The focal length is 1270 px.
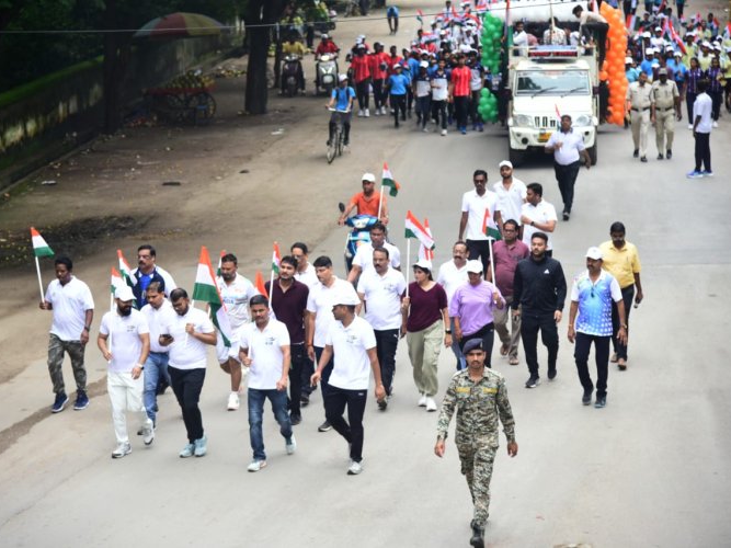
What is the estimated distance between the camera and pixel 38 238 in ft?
46.8

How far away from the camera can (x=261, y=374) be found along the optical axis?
36.5 feet

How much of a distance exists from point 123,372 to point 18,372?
13.0ft

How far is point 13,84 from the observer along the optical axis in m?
31.0

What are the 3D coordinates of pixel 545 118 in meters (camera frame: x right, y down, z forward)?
(3.54, -3.06, 25.06)

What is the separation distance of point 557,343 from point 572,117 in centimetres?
1229

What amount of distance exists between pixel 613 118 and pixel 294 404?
18587 mm

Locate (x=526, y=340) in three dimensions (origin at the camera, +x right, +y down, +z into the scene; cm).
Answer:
(168, 69, 1326)

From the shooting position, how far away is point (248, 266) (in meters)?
19.5

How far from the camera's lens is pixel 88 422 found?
13.2 meters

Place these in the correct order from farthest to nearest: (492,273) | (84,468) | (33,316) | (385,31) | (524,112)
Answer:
(385,31) > (524,112) > (33,316) > (492,273) > (84,468)

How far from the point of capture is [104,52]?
3202 centimetres

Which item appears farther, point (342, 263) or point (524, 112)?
point (524, 112)

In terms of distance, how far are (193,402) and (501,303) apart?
3441 millimetres

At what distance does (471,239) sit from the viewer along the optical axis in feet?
53.1

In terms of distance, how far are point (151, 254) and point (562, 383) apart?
4589mm

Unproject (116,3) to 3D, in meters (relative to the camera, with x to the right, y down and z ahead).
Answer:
(-6.19, -6.73, 31.54)

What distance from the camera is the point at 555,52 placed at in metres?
26.8

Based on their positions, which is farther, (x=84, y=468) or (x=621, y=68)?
(x=621, y=68)

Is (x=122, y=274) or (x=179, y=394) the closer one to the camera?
(x=179, y=394)

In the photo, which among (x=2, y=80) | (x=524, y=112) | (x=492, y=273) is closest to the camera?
(x=492, y=273)

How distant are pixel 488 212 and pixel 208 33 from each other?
64.4 feet

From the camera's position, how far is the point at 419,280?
41.3 ft
